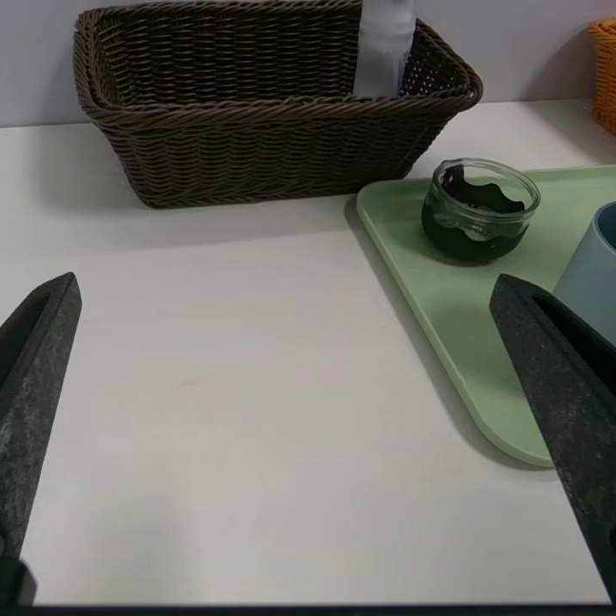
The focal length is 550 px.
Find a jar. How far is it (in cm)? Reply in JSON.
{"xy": [490, 219], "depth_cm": 36.7}
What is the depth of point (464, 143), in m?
0.542
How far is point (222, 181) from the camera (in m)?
0.426
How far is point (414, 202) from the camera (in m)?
0.454
